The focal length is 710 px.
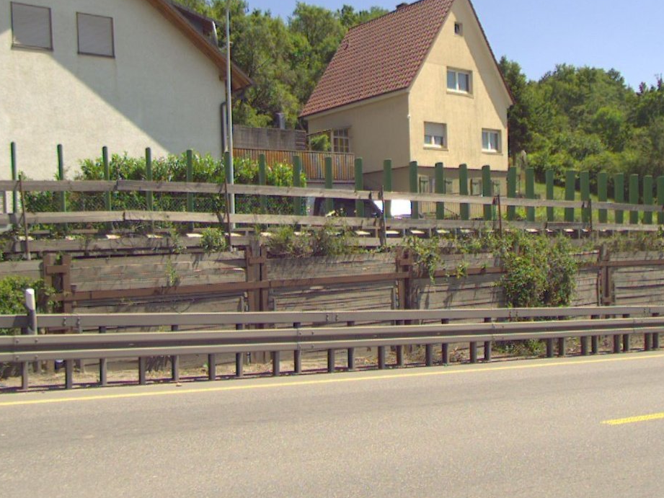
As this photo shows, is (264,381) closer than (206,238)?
Yes

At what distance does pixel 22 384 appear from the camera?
8.49 metres

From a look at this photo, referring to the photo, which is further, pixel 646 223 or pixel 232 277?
pixel 646 223

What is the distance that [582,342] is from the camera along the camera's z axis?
15120 mm

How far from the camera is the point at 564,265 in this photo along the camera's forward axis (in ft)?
50.0

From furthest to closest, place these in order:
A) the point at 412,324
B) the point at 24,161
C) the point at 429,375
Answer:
the point at 24,161, the point at 412,324, the point at 429,375

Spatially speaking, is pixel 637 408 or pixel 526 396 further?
pixel 526 396

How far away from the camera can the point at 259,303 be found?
36.8 feet

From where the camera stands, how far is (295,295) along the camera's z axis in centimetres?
1170

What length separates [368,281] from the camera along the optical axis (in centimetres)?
1247

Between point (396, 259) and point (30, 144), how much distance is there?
45.5 feet

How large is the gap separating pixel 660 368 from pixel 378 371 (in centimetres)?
463

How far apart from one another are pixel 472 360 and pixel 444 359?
0.49 metres

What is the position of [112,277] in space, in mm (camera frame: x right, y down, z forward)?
(-3167, 389, 10009)

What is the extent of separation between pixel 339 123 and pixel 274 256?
25660 millimetres

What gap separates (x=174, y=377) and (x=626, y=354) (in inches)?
334

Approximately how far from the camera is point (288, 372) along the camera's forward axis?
10.2 m

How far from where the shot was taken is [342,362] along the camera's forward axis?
11328mm

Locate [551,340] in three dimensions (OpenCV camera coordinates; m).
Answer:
(4.50, 1.81, 14.91)

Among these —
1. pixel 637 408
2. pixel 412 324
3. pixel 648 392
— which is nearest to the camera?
pixel 637 408

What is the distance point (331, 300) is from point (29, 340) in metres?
5.11

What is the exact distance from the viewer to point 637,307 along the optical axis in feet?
56.5

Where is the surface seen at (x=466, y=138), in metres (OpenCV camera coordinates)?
(6.64, -5.33, 36.22)
